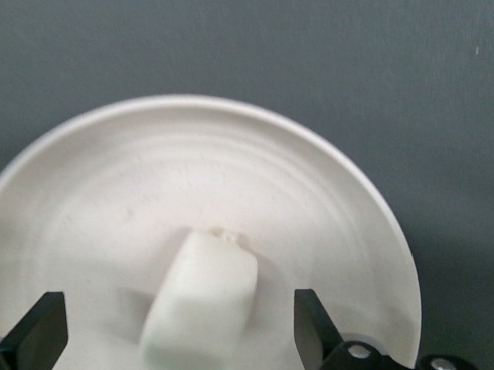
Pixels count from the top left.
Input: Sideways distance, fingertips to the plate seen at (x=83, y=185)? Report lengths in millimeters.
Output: My estimate is 47 mm left.
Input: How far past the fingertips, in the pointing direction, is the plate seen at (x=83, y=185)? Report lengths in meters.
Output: 0.023 m from the fingertips.
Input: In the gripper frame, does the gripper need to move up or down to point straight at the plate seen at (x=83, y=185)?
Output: You'd move up.
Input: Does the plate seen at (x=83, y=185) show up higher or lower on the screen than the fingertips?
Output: The plate seen at (x=83, y=185) is higher in the image.
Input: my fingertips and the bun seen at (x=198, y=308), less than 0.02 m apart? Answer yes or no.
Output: yes
